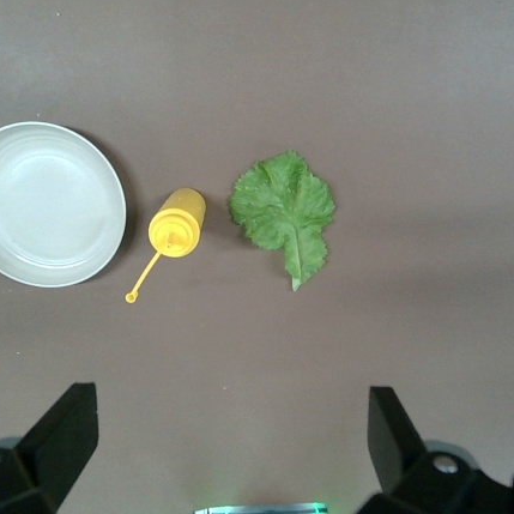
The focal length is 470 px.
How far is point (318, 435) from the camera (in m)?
0.651
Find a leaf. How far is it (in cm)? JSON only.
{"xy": [282, 205], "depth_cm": 54.4}
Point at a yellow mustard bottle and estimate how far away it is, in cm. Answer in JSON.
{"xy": [177, 221], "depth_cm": 42.9}
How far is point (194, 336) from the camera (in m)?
0.612
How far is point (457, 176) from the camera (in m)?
0.567
